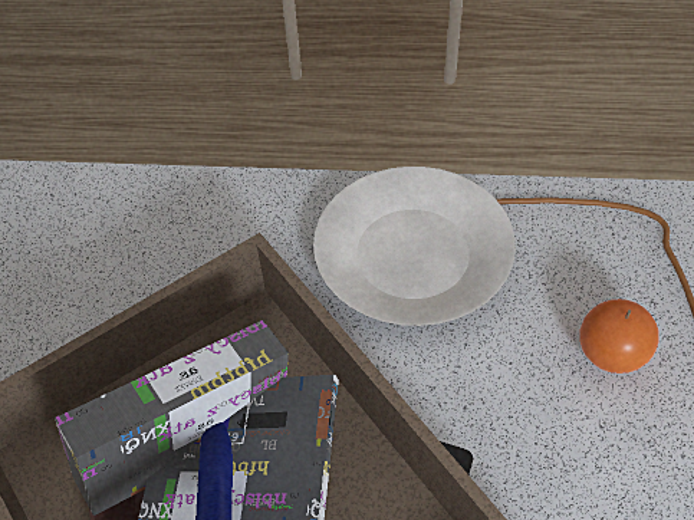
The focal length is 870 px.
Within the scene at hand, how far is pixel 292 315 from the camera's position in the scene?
2.562ft

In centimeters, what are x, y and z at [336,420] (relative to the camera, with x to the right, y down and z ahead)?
(-0.9, 13.7, 73.7)

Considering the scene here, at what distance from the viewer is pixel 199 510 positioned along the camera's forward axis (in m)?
0.580

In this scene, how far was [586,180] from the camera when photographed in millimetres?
890

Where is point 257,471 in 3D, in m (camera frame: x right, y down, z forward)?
(-0.066, 0.156, 0.632)

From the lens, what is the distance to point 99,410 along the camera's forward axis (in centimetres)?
60.7

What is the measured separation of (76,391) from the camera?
2.435 feet

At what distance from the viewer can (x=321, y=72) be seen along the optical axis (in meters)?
2.212

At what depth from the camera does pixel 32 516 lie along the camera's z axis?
69.3 centimetres

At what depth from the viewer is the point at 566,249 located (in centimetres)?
84.0

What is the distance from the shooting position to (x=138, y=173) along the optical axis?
0.919m
